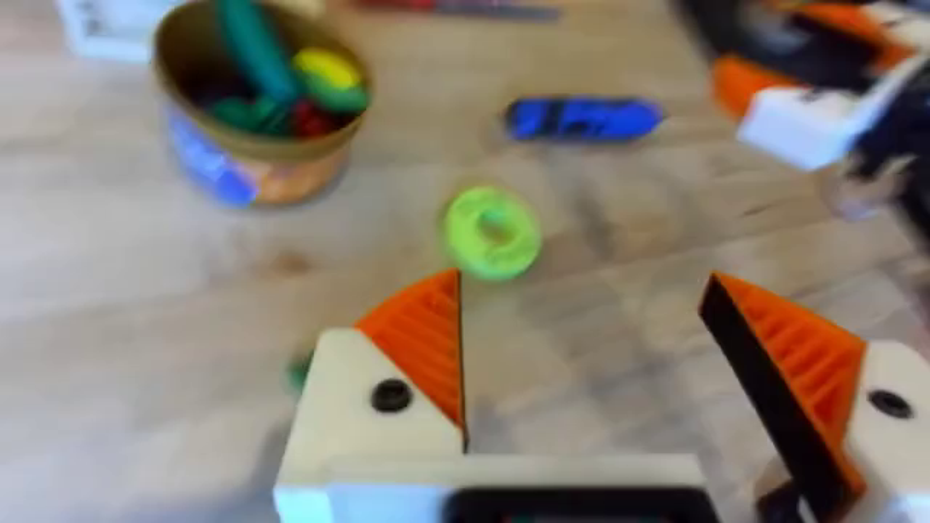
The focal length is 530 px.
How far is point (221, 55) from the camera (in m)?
0.38
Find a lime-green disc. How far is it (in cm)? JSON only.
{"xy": [488, 224], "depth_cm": 48.4}
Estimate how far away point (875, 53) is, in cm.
38.0
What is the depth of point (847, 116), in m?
0.31
